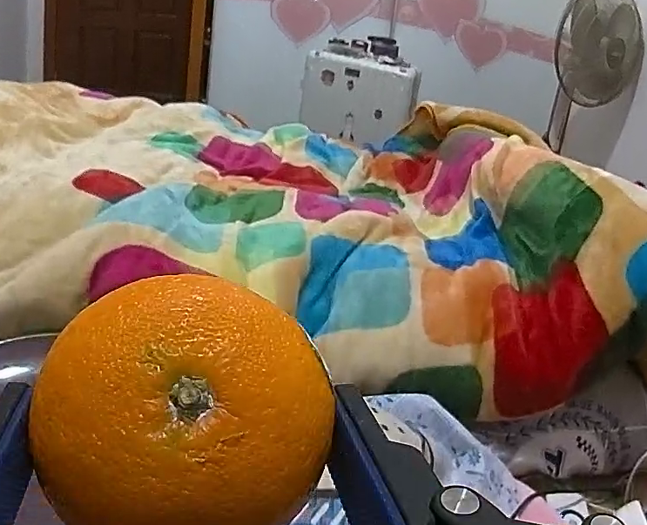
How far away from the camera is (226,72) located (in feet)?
6.413

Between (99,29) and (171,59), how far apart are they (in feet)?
1.356

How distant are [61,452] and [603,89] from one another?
1.847 meters

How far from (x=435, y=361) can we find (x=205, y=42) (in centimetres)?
173.4

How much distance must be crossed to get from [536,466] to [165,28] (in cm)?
247.8

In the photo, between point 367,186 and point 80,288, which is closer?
point 80,288

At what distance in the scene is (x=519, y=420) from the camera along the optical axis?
535mm

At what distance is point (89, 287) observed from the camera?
450 millimetres

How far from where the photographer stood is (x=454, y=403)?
506 mm

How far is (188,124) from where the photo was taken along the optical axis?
0.930m

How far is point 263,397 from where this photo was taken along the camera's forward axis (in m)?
0.095

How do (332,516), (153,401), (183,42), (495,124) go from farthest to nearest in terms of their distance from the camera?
(183,42)
(495,124)
(332,516)
(153,401)

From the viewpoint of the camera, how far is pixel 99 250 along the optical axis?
462 mm

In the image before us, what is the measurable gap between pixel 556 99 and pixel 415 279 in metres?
1.624

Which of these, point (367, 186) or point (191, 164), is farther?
point (367, 186)

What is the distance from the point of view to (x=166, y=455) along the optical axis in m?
0.085

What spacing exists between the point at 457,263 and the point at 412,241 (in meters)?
0.064

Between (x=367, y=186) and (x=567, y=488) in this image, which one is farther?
(x=367, y=186)

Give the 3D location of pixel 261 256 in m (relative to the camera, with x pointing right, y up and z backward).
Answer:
(-0.064, 0.006, -0.557)

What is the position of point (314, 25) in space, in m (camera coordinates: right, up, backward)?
(0.005, 0.877, -1.889)

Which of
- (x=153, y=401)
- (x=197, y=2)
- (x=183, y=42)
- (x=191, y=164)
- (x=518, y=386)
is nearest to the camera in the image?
(x=153, y=401)

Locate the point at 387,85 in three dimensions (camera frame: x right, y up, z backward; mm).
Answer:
(218, 543, -1624)

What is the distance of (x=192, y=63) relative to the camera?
188.5cm
